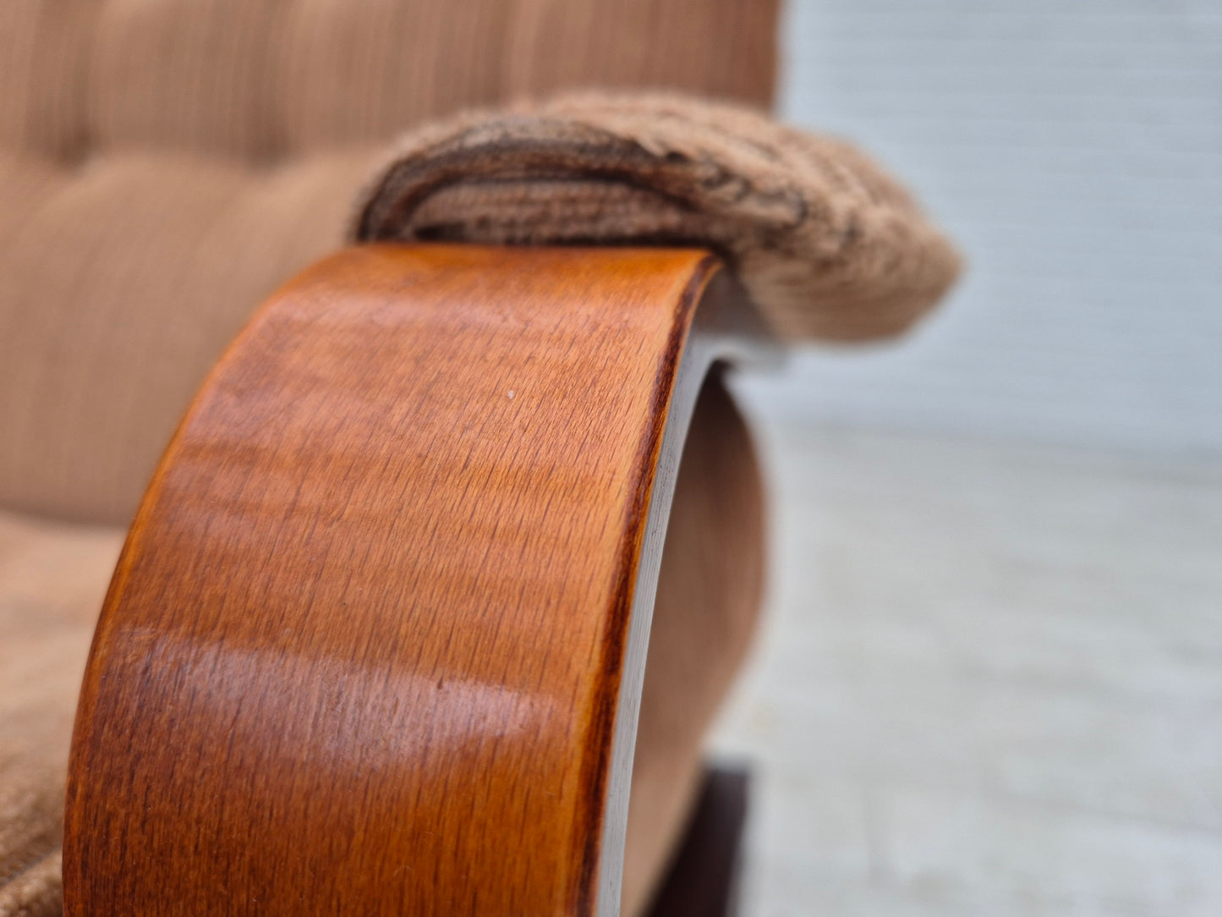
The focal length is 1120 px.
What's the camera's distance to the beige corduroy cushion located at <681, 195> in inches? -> Relative to the camera, the beige corduroy cushion located at <681, 195> sits at a depth of 7.5 inches.
